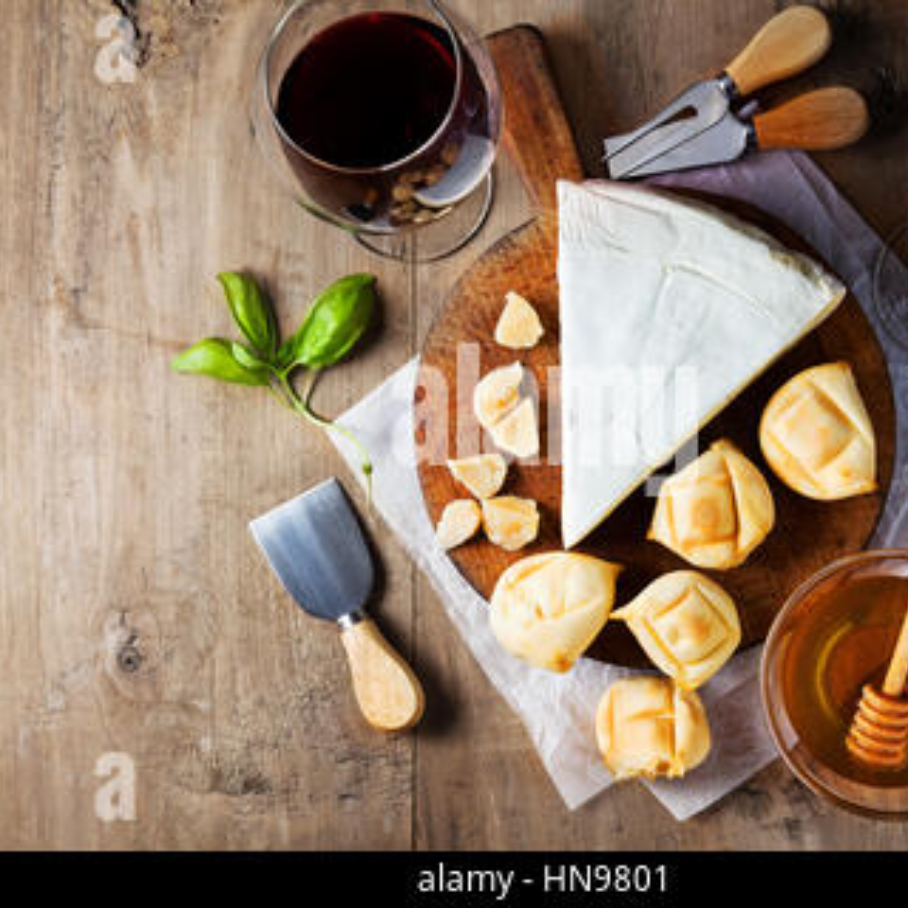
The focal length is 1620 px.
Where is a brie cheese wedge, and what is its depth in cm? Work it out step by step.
Location: (662, 330)
Opposite edges: (563, 543), (724, 214)
Apparent span = sqrt((724 - 563)^2 + (543 - 214)^2) = 366 px
Actual span: about 16.3 cm
Distance = focal length * actual span / apparent span = 1620 * 16.3 / 366 = 72.1 cm
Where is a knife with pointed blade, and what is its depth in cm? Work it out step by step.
Location: (764, 131)
Opposite edges: (611, 171), (866, 109)
Apparent span = sqrt((866 - 611)^2 + (171 - 109)^2) = 262 px
Actual span: about 12.1 cm
Distance = focal length * actual span / apparent span = 1620 * 12.1 / 262 = 74.8 cm
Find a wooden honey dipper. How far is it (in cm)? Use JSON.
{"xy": [895, 696], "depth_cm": 71.5}
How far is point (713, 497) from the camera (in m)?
0.72
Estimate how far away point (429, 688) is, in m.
0.78
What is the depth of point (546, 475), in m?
0.76
